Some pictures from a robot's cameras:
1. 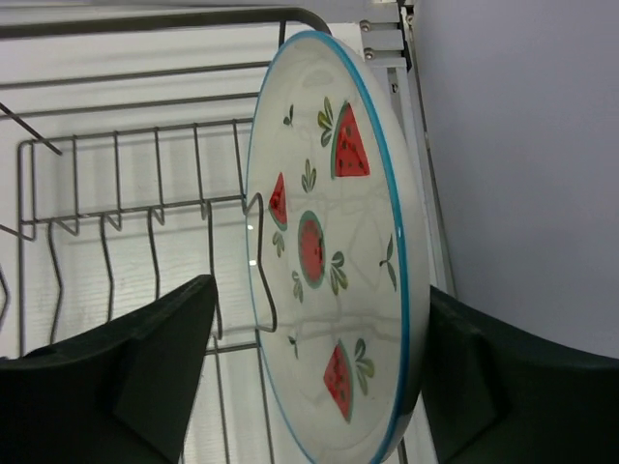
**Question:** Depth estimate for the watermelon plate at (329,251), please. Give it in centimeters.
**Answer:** 17.5 cm

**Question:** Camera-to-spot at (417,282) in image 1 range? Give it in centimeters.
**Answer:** 10.3 cm

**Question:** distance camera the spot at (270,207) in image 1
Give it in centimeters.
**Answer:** 24.6 cm

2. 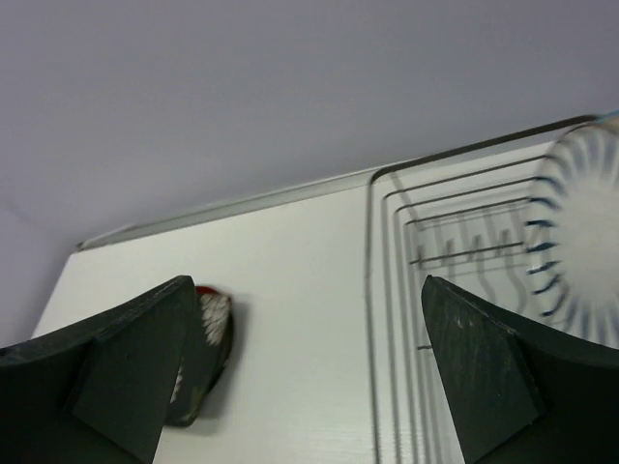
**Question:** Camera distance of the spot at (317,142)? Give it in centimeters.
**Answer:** 61.2 cm

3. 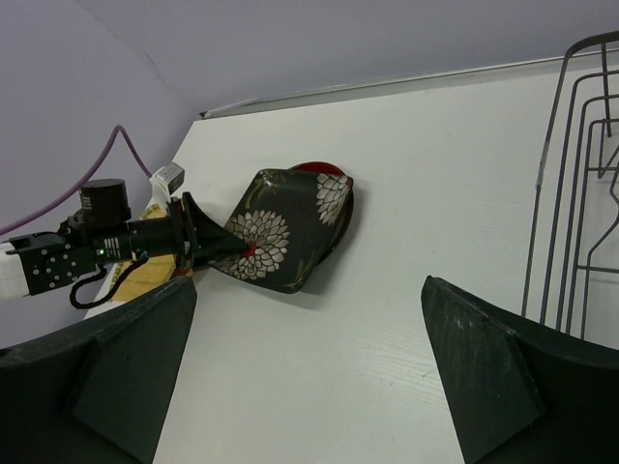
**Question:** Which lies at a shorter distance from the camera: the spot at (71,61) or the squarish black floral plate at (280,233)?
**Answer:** the squarish black floral plate at (280,233)

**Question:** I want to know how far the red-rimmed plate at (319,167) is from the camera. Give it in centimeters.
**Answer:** 59.1 cm

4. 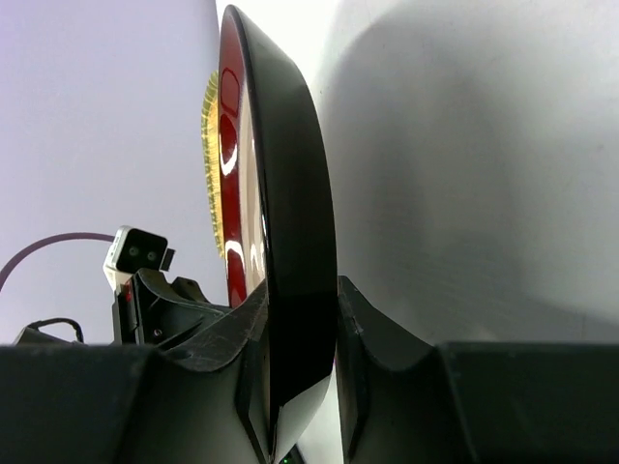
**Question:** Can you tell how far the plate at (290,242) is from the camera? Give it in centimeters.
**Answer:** 10.6 cm

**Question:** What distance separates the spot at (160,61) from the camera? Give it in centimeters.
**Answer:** 64.5 cm

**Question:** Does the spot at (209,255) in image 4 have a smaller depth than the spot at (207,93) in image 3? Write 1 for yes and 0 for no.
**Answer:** 1

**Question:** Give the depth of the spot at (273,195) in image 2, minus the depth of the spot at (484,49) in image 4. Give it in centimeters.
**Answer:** 58.4 cm

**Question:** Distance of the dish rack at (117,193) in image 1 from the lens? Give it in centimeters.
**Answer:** 29.8 cm

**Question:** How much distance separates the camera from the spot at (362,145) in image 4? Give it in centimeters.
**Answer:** 21.2 cm

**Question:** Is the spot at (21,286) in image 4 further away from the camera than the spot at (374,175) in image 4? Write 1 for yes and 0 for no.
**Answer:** 1

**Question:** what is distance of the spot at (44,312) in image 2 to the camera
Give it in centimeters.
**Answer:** 84.7 cm

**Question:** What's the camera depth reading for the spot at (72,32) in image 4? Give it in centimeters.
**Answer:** 60.1 cm

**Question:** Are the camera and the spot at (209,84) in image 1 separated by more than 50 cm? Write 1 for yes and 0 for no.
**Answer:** 0

